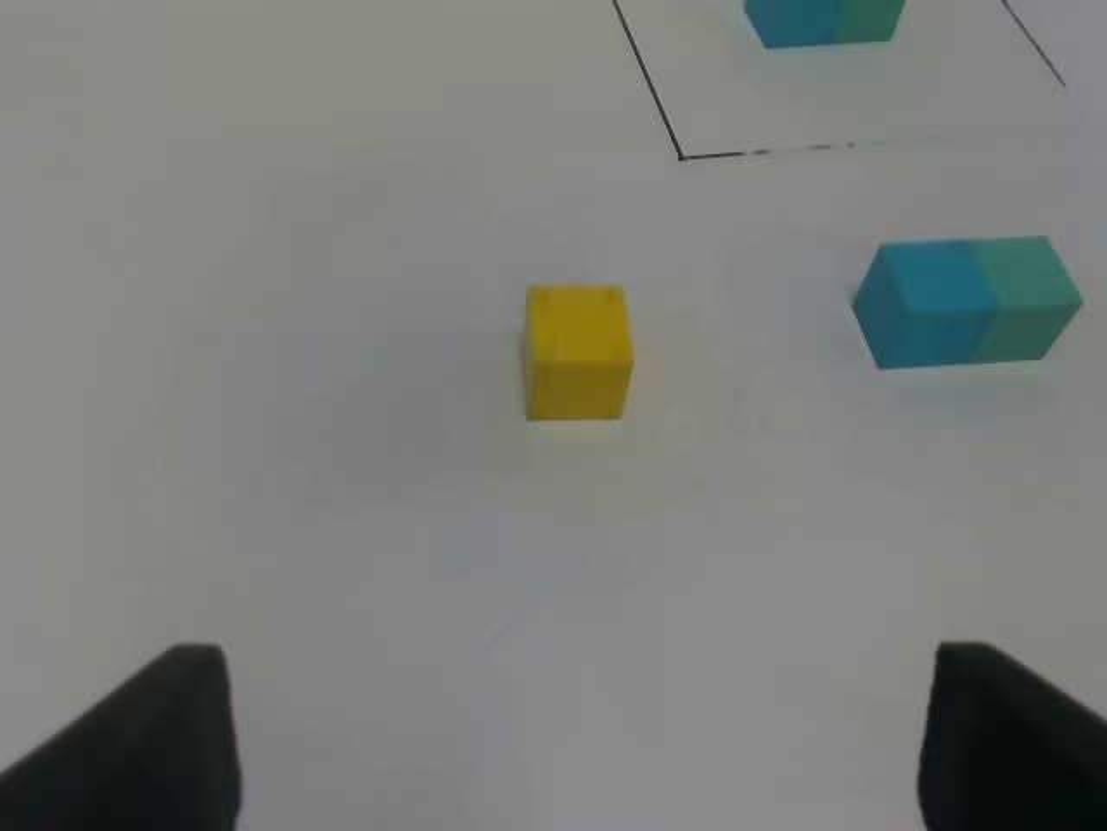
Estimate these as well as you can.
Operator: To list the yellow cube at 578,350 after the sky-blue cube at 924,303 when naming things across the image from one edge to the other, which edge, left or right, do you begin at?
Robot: Right
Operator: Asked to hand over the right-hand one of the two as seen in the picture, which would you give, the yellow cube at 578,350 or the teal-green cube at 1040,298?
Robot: The teal-green cube
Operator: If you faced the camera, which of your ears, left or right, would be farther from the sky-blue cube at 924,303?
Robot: Right
